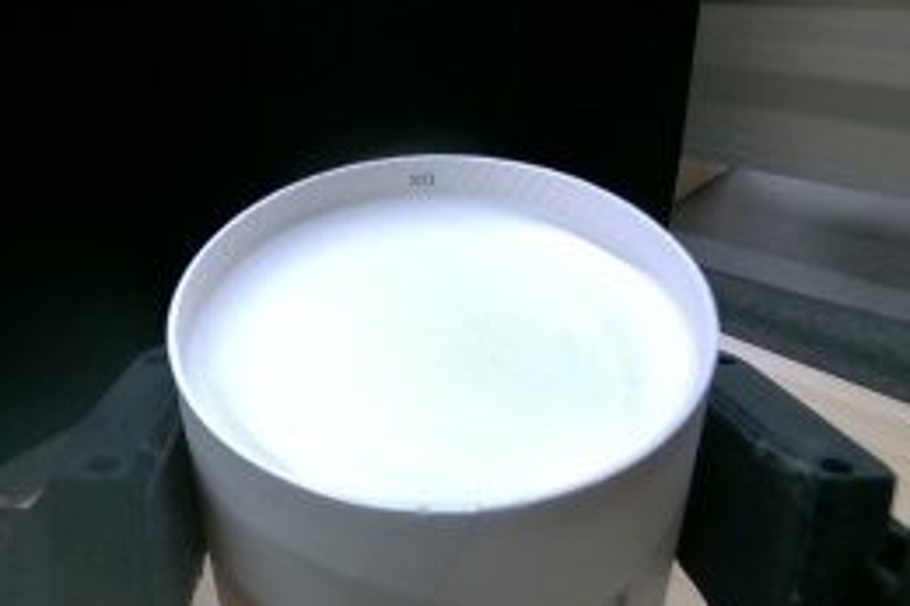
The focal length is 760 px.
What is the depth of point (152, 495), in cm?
7.1
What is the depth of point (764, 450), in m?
0.076
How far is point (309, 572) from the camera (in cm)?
7.0
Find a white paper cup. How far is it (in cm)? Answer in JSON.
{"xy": [442, 327], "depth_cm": 8.2}
